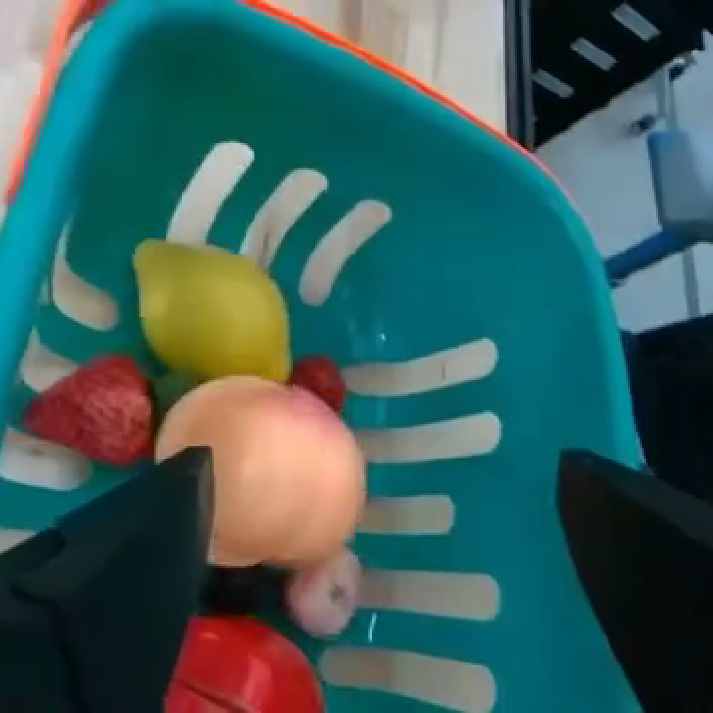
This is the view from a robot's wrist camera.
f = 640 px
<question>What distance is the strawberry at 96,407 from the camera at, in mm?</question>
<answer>182</answer>
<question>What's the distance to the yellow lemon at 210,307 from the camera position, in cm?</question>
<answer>19.1</answer>
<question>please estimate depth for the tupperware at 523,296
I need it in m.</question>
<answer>0.215</answer>
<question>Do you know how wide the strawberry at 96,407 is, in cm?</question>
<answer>3.1</answer>
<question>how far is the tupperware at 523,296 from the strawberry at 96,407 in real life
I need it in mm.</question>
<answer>140</answer>
